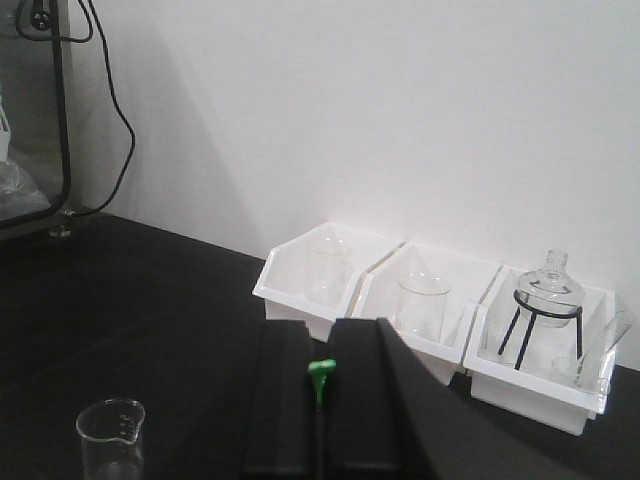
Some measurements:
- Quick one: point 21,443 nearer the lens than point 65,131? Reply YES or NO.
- YES
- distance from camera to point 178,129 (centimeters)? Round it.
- 105 centimeters
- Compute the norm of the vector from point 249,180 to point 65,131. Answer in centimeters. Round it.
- 37 centimeters
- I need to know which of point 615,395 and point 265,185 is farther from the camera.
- point 265,185
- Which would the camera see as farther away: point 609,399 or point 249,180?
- point 249,180
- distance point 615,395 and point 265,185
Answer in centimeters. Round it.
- 66 centimeters
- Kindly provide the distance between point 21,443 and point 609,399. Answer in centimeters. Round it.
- 70 centimeters
